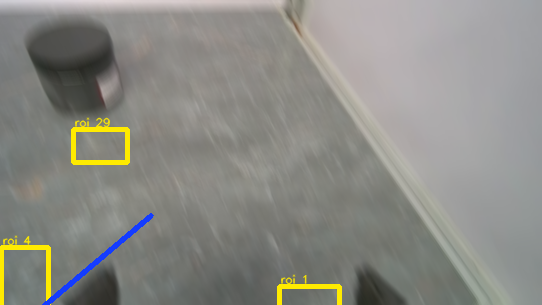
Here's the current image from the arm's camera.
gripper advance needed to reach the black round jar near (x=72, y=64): 16.9 cm
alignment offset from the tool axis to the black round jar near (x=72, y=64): 13.7 cm to the left; 2.9 cm up
